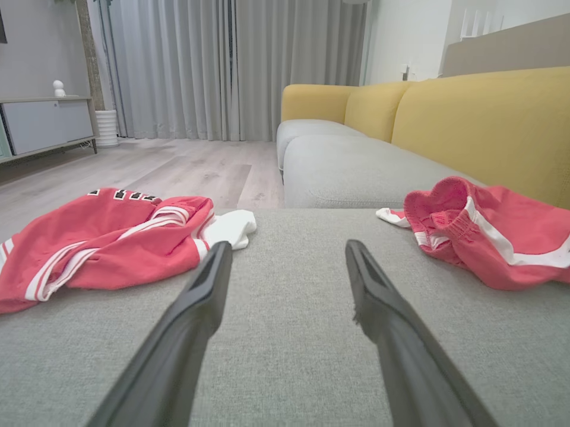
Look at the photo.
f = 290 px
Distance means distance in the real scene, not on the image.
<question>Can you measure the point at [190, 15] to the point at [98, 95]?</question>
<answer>I get 135 centimeters.</answer>
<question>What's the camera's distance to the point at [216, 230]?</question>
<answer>The point at [216, 230] sits about 36 centimeters away.</answer>
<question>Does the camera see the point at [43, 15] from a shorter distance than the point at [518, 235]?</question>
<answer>No.</answer>
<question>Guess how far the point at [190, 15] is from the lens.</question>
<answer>Around 329 centimeters.</answer>
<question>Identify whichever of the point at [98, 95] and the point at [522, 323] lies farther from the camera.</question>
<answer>The point at [98, 95] is more distant.</answer>
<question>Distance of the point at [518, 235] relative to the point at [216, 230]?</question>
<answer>Best guess: 36 centimeters.</answer>
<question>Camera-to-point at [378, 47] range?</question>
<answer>Roughly 292 centimeters.</answer>
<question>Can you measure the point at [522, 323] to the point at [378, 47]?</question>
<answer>It's about 328 centimeters.</answer>
